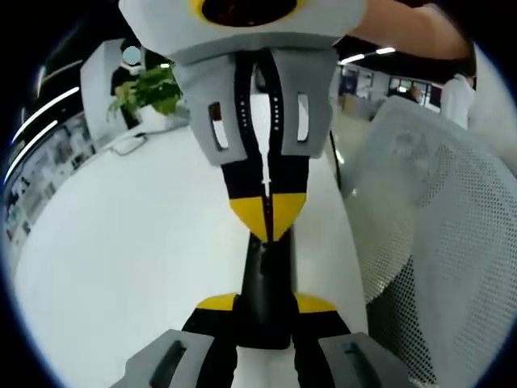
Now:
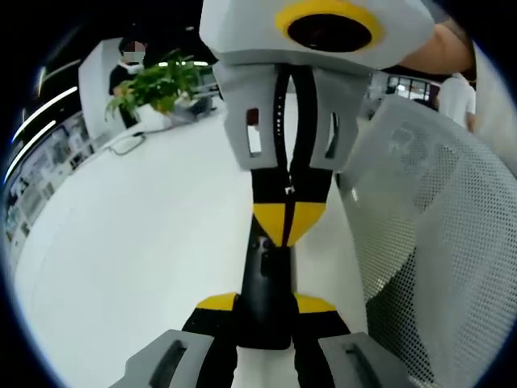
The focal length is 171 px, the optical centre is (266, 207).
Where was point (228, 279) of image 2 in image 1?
[228, 280]
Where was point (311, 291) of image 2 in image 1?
[311, 291]
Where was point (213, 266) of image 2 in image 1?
[214, 266]
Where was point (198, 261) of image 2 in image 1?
[198, 261]
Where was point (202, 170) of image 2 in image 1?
[203, 171]
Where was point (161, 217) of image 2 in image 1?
[163, 217]
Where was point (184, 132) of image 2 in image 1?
[185, 134]
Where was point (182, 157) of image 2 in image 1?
[184, 158]
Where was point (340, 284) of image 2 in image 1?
[340, 284]
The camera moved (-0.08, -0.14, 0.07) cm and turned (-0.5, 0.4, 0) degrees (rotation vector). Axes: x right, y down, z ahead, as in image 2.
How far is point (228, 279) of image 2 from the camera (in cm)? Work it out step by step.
Same point in image 1: (228, 280)
Lens distortion: too large to triangulate
Depth ≈ 14.0 cm
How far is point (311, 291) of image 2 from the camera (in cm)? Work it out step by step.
Same point in image 1: (311, 291)
Lens distortion: too large to triangulate
Depth ≈ 12.7 cm
